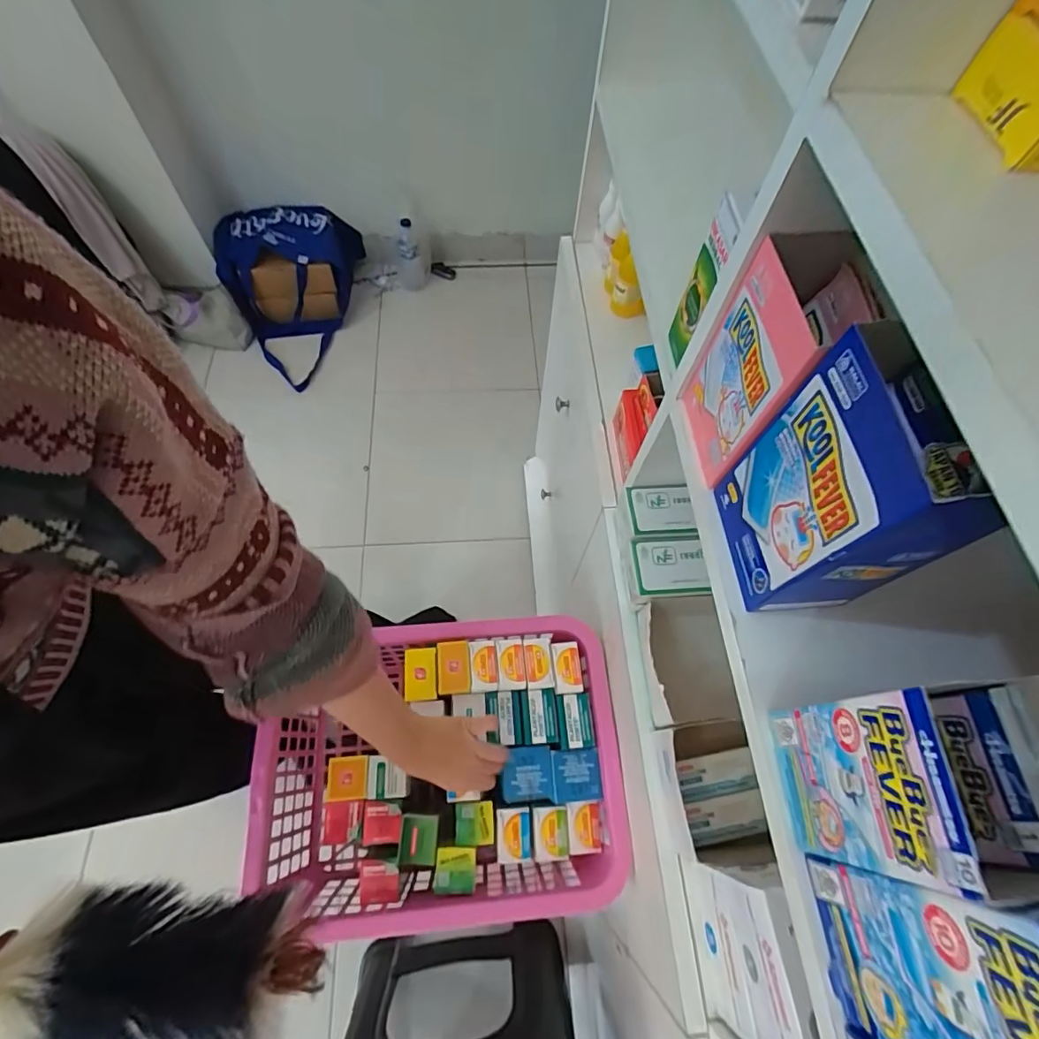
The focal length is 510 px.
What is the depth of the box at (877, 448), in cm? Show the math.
Edges: (722, 529), (951, 415)
Physical size ~ 15.0 cm
Size in the image = sqrt((951 - 722)**2 + (529 - 415)**2) = 256 px
Depth = focal length * physical size / size in the image = 510 * 15.0 / 256 = 29.9 cm
